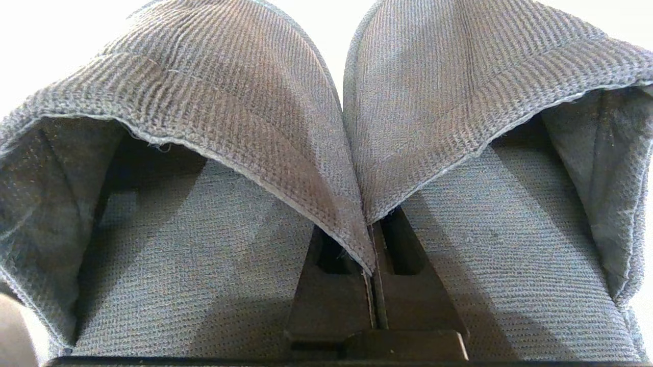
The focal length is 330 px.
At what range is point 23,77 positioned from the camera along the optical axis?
402mm

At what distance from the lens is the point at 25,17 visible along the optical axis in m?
0.378

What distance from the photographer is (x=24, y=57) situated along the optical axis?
0.394 metres

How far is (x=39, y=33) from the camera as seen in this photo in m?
0.385
